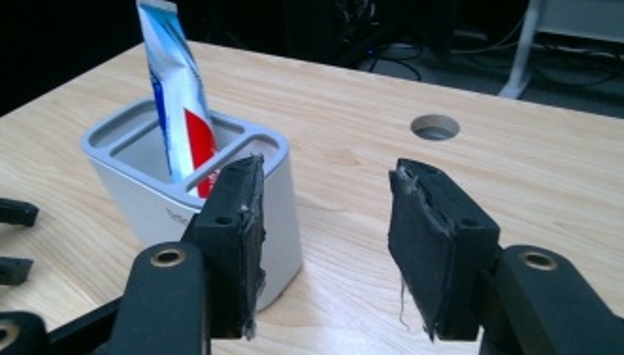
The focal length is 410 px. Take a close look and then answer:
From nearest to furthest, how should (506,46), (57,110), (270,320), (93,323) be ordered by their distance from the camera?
(93,323) < (270,320) < (57,110) < (506,46)

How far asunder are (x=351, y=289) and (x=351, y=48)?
1.644m

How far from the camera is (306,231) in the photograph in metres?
0.347

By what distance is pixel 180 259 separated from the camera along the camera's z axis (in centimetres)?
6.9

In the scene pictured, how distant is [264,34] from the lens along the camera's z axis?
1525 mm

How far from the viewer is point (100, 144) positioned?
290 mm

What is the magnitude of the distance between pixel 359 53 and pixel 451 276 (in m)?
1.854

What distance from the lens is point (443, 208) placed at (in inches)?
3.17

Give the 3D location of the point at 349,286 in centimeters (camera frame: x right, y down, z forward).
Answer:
(2.7, 8.0, 30.2)

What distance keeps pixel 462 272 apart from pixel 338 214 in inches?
11.12

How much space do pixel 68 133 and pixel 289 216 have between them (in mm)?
386

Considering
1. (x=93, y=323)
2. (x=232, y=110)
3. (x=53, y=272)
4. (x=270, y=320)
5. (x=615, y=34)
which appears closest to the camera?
(x=93, y=323)

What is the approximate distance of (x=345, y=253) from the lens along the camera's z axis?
1.065 ft

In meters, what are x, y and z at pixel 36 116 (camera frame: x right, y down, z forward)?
(-0.382, -0.085, 0.549)

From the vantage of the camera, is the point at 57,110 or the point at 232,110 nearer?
the point at 232,110

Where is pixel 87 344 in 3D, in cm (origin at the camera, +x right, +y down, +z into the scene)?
(-3.6, 2.7, 6.3)

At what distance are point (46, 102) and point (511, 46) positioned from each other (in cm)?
184.1

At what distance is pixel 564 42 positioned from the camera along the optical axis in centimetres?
186.8

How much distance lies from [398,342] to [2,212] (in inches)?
14.12

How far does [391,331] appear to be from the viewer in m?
0.273

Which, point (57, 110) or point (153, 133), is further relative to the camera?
point (57, 110)

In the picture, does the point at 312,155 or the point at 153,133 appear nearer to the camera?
the point at 153,133

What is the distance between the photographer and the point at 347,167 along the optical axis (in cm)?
40.6
